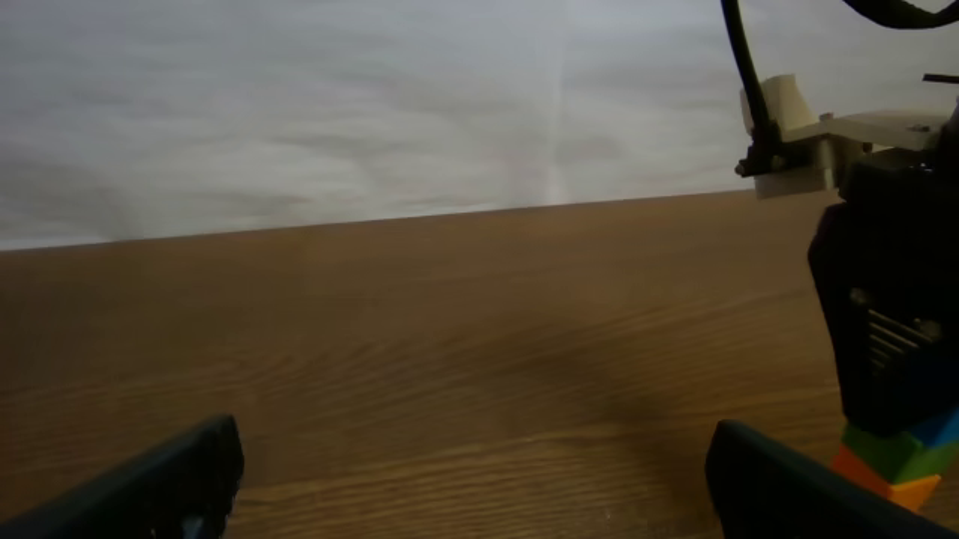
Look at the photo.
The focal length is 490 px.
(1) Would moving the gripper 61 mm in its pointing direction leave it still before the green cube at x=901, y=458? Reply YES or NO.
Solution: YES.
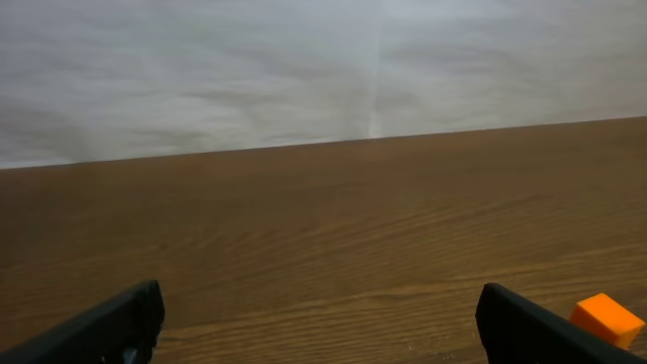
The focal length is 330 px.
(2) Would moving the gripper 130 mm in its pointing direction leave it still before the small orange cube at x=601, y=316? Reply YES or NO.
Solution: NO.
